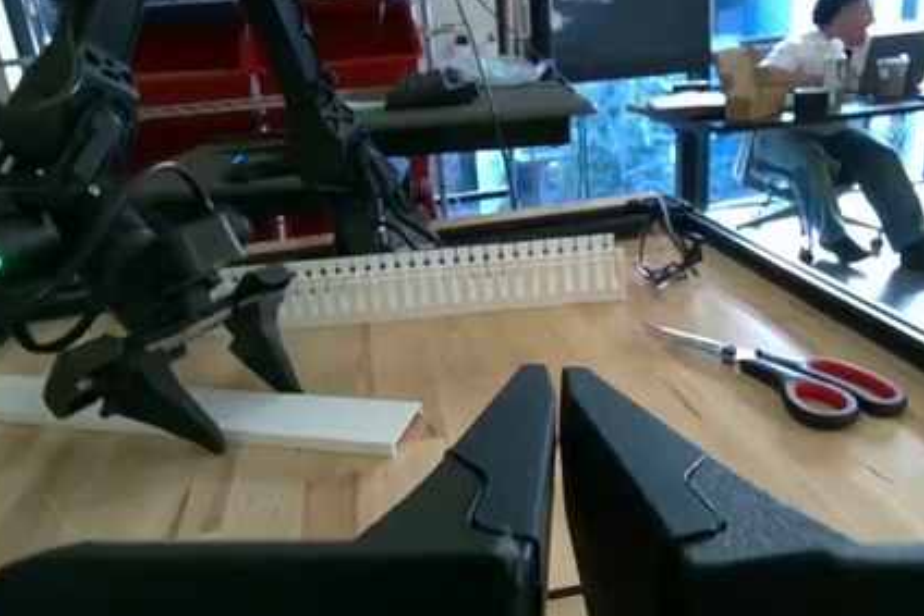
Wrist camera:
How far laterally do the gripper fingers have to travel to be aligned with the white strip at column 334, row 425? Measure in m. 0.117 m to the left, roughly.
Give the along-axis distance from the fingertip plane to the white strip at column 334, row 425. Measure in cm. Looks like 30.4 cm.
